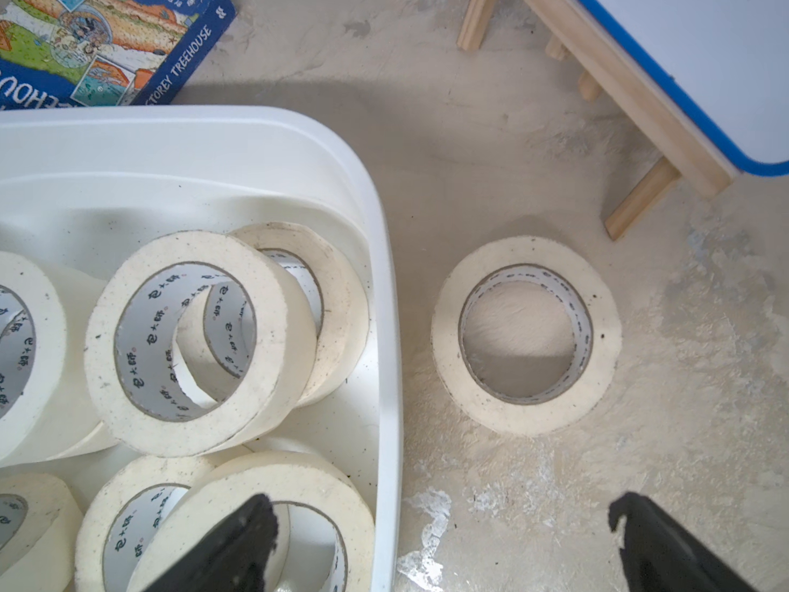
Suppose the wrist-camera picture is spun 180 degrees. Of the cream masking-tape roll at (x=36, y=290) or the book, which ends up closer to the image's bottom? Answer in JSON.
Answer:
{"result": "the book"}
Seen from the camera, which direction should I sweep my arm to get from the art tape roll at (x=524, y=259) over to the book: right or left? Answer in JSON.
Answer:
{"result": "left"}
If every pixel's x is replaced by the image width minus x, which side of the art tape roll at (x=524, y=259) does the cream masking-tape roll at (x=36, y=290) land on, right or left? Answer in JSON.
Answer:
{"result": "right"}
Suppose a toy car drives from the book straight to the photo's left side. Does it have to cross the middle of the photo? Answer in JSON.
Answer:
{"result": "no"}
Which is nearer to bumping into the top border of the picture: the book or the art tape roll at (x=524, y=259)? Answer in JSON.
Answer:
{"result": "the book"}
